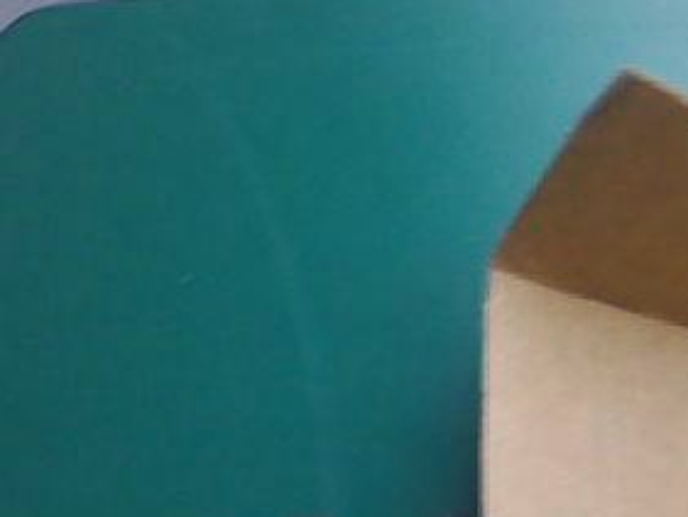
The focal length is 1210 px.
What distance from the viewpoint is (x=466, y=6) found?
0.570 meters

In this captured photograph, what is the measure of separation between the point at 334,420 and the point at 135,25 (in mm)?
261

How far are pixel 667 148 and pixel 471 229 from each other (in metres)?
0.129

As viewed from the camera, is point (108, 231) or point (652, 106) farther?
point (108, 231)

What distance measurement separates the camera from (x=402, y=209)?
49.9cm

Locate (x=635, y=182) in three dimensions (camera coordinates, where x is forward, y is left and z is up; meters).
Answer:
(0.378, -0.092, 0.024)

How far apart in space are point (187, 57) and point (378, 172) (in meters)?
0.129

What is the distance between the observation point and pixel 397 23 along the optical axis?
1.875ft

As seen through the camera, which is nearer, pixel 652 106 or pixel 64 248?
pixel 652 106

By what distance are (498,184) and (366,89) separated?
0.088 metres

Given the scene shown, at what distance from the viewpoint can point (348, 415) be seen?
44.1 cm

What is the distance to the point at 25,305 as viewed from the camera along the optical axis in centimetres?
50.5

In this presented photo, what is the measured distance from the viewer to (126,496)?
1.437ft

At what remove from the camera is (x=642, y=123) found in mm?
360

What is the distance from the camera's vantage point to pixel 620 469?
0.405 metres

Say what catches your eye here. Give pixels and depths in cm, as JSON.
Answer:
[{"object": "narrower strip", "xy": [632, 498], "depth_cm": 39.8}]

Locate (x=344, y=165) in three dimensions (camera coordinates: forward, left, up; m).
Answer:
(0.521, 0.000, 0.040)
